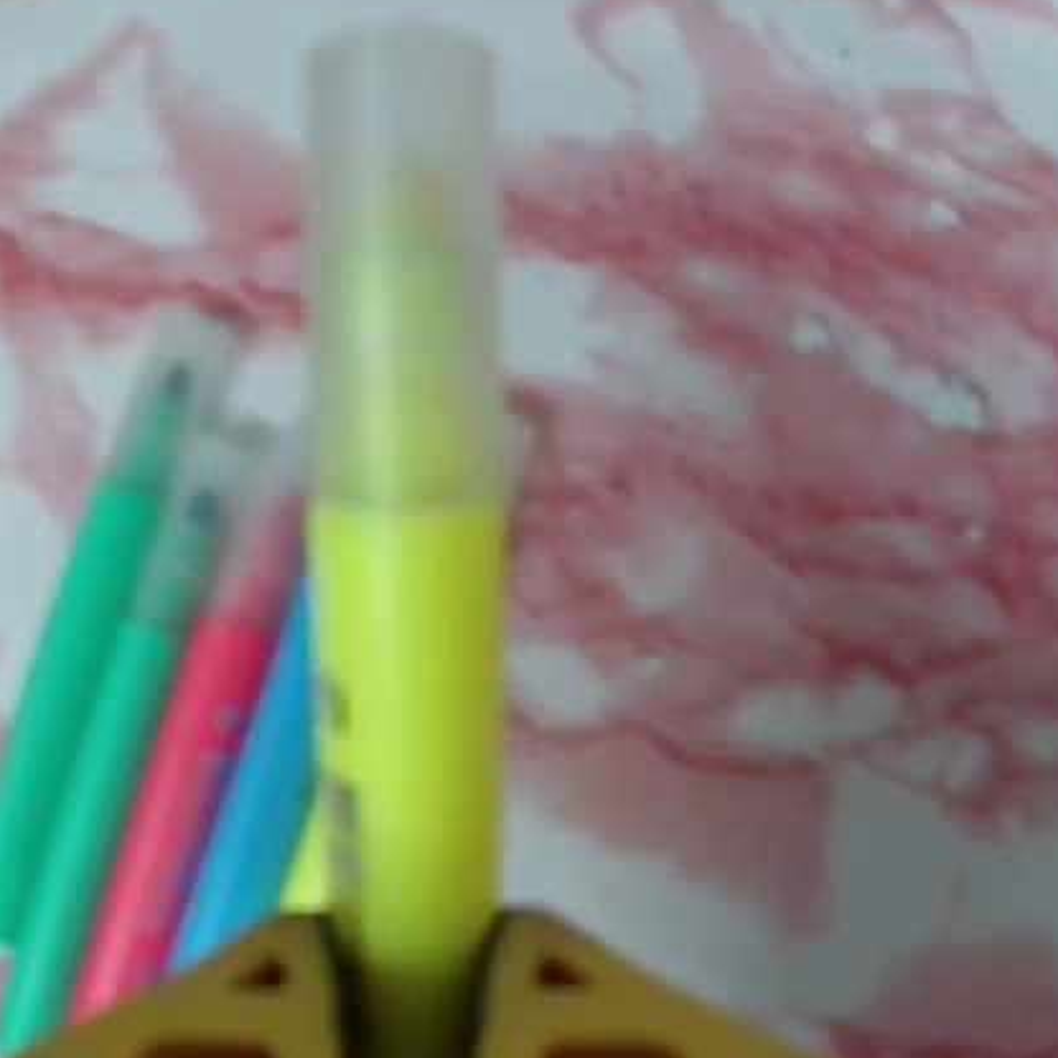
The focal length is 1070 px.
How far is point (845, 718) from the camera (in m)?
0.163
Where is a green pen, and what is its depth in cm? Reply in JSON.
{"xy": [176, 395], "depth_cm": 19.7}
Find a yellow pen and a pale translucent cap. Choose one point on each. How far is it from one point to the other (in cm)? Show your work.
Yellow pen: at (408, 504), depth ≈ 7.7 cm
Pale translucent cap: at (403, 100), depth ≈ 7.8 cm
Offset in the image plane ≈ 3.0 cm
Depth offset = 7.8 - 7.7 = 0.1 cm
Distance = √(offset in the image plane² + depth offset²) = √(3.0² + 0.1²) = 3.0 cm
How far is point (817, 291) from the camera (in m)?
0.182
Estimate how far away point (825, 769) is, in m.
0.162
